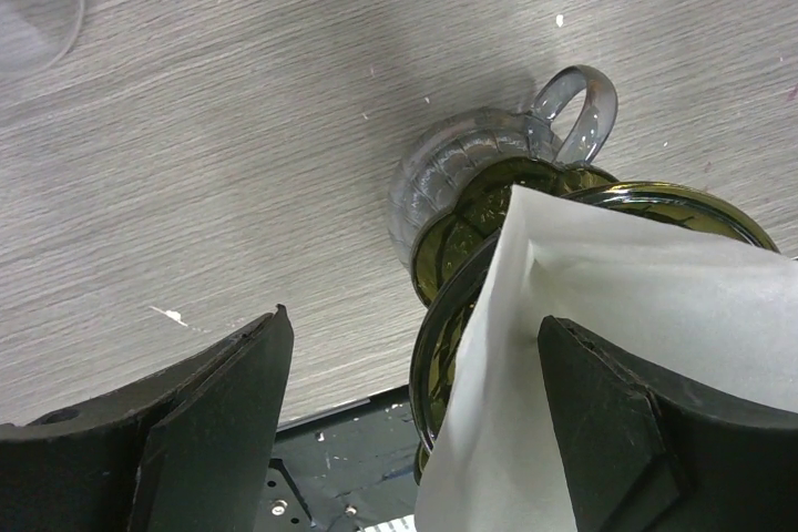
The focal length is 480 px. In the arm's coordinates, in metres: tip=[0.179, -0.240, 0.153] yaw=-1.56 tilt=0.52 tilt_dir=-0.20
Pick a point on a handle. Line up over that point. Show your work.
Handle: at (579, 78)
Spot straight below the gripper: (417, 326)
Offset right in the image: about 0.083 m
Offset up in the image: about 0.074 m
Image right, in the arm's axes = (cos(yaw), sin(yaw)) = (cos(-1.56), sin(-1.56)) = (0.011, -1.000)
Image up, in the arm's axes = (-sin(yaw), cos(yaw)) = (1.000, 0.011)
Move = offset right * image right + offset up * image up = 0.083 * (0.011, -1.000) + 0.074 * (1.000, 0.011) = (0.075, -0.082) m
Target = tip + move = (0.179, -0.240) + (0.075, -0.082) = (0.254, -0.322) m
Distance to move = sqrt(0.075^2 + (-0.082)^2) = 0.111 m
Already lined up (within 0.02 m)? 0.111 >= 0.02, so no
